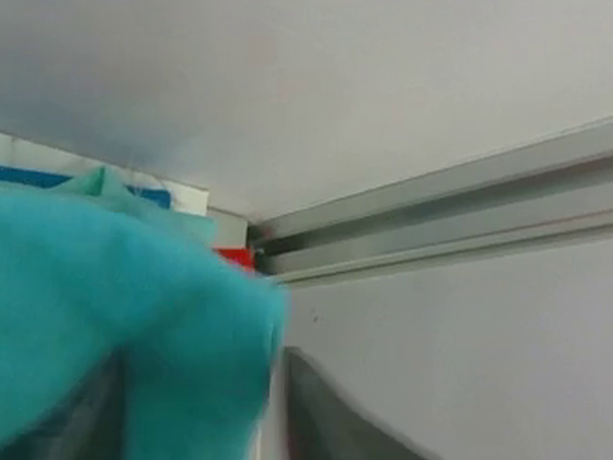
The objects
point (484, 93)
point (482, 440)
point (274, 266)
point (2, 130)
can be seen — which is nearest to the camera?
point (484, 93)

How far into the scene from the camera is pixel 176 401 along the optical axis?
147 mm

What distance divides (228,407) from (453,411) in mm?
159

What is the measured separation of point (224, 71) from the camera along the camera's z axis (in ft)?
0.686

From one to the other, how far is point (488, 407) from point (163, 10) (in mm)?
186

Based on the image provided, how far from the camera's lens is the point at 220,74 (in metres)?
0.212

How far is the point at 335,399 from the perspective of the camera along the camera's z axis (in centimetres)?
11.7

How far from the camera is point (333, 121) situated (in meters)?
0.241

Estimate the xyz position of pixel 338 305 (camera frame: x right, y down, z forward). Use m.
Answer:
(0.014, 0.035, 0.340)

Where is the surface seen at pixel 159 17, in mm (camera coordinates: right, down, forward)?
(-37, -54, 183)

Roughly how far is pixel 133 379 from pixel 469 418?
0.171m

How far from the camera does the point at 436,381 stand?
0.295 m

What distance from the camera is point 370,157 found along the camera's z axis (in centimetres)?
27.3

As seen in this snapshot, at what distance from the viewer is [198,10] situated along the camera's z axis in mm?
180

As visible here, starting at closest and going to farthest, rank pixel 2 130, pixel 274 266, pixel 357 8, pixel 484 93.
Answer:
pixel 357 8 < pixel 484 93 < pixel 2 130 < pixel 274 266

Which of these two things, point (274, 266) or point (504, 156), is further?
point (274, 266)

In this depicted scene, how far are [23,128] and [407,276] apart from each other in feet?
0.550

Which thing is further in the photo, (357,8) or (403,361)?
(403,361)

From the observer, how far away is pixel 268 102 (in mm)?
229

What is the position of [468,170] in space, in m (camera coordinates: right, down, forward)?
(0.058, -0.021, 0.274)

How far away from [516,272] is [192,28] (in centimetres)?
15.7

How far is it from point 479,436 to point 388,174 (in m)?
0.105
